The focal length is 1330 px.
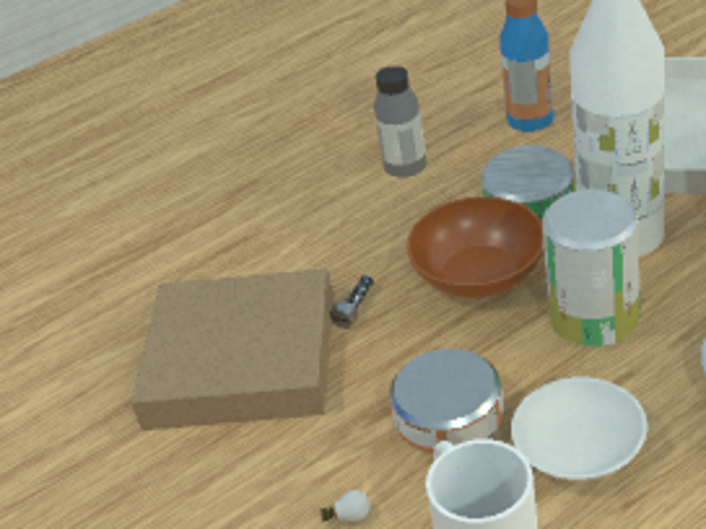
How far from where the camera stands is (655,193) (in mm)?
1103

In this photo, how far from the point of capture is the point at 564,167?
3.913 ft

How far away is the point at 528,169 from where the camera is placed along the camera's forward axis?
1.198 meters

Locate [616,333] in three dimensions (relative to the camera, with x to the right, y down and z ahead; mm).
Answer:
(210, 55, 1048)

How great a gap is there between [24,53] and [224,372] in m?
0.629

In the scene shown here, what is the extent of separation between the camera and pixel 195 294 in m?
1.137

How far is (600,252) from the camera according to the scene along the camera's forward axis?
992 millimetres

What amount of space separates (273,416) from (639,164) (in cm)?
35.8

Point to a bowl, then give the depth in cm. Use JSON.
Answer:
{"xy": [580, 429], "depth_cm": 99.2}

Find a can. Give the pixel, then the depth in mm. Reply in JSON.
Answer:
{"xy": [447, 398], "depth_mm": 996}

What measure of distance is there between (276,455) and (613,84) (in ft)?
1.271

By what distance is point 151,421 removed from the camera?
1.062m

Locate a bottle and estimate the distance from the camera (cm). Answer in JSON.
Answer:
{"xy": [619, 86], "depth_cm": 102.5}

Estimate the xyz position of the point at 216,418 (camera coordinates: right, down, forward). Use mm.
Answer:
(-105, 120, 1058)

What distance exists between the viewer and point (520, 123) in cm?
130.0

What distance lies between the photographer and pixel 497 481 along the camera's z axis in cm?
87.6
